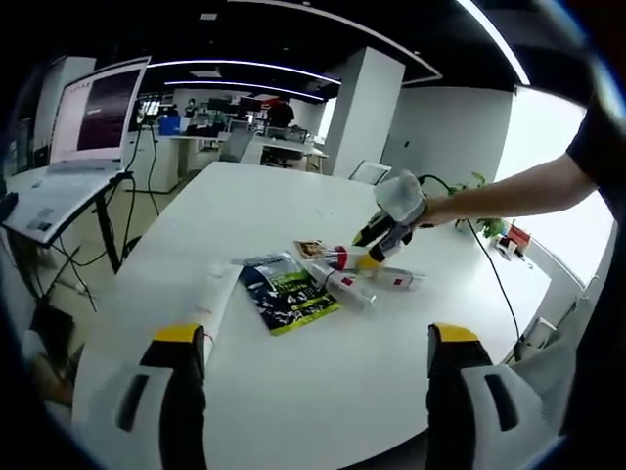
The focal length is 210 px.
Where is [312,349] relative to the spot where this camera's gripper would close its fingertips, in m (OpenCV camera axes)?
(-0.003, 0.096, 0.110)

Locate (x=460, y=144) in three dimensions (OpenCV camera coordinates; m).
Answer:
(2.041, -1.271, 2.203)

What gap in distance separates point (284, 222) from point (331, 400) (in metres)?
0.422

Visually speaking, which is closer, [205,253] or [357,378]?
[357,378]

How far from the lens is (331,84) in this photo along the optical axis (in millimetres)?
5093

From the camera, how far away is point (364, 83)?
2310mm

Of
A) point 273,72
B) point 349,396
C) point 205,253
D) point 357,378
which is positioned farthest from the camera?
point 273,72

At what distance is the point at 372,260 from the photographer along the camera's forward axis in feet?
1.246

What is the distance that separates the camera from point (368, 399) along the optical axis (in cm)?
17.8

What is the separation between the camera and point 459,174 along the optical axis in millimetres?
2269

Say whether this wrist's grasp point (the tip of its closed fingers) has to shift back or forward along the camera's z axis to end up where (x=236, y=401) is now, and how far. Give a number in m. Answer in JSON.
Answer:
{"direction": "forward", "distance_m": 0.022}

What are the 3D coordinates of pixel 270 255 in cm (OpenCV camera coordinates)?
(-8.8, 4.0, 38.8)

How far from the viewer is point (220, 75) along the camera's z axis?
4359mm

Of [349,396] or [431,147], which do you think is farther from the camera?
[431,147]

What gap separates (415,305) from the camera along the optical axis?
34.9cm

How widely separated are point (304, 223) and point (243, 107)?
491.9 centimetres

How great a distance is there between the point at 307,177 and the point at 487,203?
0.868 m

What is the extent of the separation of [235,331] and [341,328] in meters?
0.148

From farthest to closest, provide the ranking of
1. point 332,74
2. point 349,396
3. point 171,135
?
point 332,74 > point 171,135 > point 349,396

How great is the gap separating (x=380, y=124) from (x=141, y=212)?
11.047 ft

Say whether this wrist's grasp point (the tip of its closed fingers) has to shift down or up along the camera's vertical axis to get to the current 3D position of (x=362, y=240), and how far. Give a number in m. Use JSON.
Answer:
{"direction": "up", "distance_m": 0.037}

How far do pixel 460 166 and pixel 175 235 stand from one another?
10.201 feet

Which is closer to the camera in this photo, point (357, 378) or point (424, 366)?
point (357, 378)

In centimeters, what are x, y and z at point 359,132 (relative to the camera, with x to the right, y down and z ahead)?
(62.4, -147.5, 270.9)

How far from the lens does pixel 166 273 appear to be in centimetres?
26.8

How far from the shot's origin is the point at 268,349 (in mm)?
219

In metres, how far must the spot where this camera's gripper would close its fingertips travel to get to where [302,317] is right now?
0.165
